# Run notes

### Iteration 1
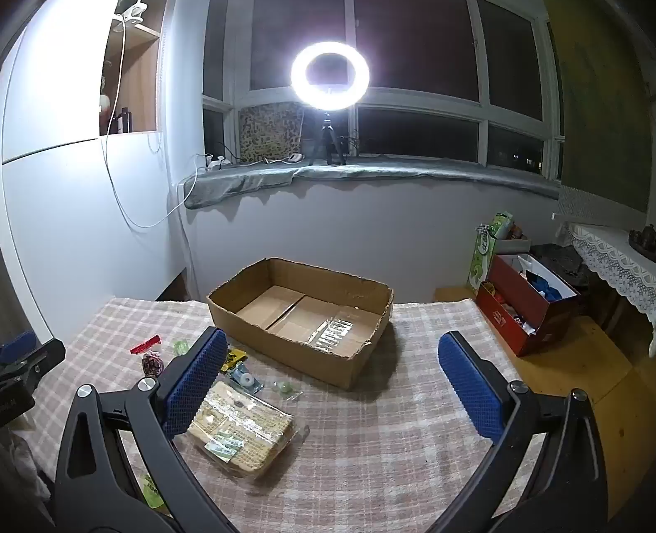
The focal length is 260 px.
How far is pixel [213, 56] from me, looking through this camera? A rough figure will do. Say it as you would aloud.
one hundred centimetres
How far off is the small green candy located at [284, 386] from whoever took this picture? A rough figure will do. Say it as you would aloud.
thirty centimetres
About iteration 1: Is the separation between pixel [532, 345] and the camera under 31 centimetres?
nope
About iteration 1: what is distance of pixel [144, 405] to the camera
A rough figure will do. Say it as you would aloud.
five centimetres

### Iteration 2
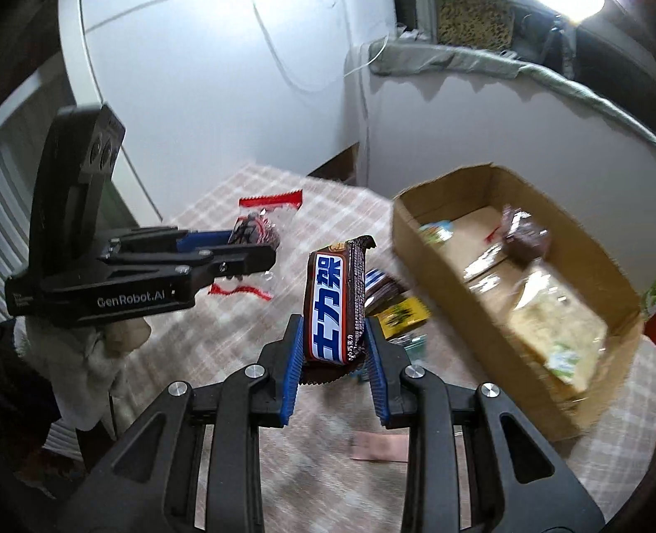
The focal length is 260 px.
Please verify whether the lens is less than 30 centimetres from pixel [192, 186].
nope
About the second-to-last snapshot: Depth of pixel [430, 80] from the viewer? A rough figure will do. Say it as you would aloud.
one hundred eighteen centimetres
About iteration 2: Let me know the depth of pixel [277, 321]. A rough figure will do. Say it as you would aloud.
twenty-three centimetres

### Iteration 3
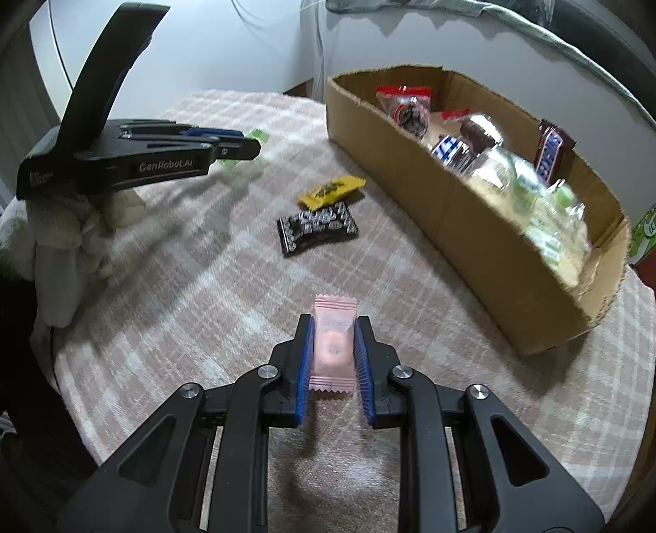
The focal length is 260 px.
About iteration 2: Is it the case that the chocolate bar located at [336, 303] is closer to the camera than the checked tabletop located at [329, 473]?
yep
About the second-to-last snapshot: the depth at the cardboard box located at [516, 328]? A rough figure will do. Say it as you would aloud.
fifteen centimetres
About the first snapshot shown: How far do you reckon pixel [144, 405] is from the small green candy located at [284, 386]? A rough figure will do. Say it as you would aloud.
twenty-seven centimetres
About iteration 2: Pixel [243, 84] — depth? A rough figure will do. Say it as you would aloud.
thirty-eight centimetres
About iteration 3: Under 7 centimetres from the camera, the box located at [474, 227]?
nope
